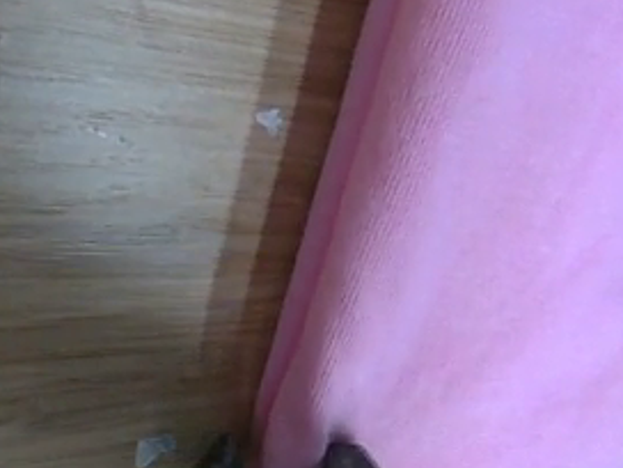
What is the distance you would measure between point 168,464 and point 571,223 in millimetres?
83

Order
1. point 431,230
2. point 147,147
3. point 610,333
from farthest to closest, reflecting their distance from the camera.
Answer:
point 610,333
point 431,230
point 147,147

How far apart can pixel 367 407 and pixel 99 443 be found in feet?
0.15

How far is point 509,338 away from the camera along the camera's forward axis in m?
0.17

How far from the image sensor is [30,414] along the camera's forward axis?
0.404 feet

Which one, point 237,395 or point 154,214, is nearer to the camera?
point 154,214

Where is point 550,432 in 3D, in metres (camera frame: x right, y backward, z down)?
(0.050, -0.184, 0.041)

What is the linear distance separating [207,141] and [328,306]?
0.105 ft

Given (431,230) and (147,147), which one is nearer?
(147,147)

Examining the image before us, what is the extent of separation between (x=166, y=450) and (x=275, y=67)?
6.1 cm

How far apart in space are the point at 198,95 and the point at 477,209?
5.1cm

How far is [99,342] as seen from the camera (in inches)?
4.97

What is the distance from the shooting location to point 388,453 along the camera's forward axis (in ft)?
0.51

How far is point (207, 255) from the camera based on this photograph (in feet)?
0.43

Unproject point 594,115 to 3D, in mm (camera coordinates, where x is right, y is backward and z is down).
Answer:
(48, -158, -20)

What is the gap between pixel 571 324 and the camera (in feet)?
0.57

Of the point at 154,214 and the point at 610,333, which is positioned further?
the point at 610,333

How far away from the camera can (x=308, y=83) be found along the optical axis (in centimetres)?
13.3

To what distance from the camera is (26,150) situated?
111 mm

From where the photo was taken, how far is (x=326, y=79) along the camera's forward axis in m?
0.13

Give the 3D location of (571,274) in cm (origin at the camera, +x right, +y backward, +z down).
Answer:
(4.9, -16.9, 0.8)

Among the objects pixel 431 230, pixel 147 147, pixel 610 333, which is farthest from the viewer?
pixel 610 333
